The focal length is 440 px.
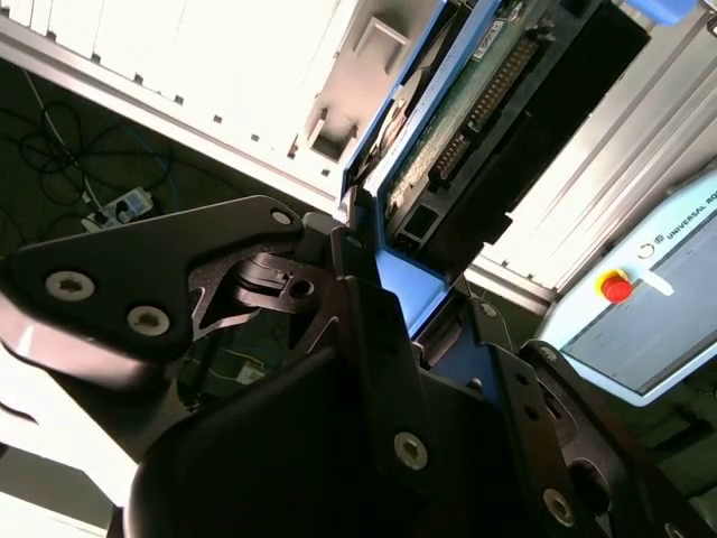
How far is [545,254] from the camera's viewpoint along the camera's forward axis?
524 millimetres

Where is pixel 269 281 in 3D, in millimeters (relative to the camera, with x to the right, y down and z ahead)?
(-22, 4, 109)

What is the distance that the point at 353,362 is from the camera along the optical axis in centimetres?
8.1

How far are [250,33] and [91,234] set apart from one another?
0.39 meters

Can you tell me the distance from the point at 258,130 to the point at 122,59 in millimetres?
136

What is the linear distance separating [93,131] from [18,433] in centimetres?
143.0

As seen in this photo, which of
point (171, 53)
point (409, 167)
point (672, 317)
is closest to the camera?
point (409, 167)

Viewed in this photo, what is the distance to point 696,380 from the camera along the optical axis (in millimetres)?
1735

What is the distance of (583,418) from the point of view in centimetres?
10.6

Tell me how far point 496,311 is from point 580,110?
0.193ft

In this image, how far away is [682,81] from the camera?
427 millimetres

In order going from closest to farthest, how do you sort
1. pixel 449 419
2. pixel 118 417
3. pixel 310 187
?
pixel 118 417
pixel 449 419
pixel 310 187

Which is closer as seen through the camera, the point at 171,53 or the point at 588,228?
the point at 171,53

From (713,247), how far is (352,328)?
0.56m

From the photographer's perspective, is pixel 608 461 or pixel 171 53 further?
pixel 171 53

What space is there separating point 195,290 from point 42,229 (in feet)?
5.34

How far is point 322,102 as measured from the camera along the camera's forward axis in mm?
427

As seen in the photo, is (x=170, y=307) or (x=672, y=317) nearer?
(x=170, y=307)

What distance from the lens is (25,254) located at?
0.222ft

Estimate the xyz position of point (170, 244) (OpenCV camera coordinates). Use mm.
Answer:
(-36, -4, 85)

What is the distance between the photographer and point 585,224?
0.51m

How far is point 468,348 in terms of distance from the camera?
0.375ft

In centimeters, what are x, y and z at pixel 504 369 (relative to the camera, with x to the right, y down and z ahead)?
(3.3, 2.3, 9.9)
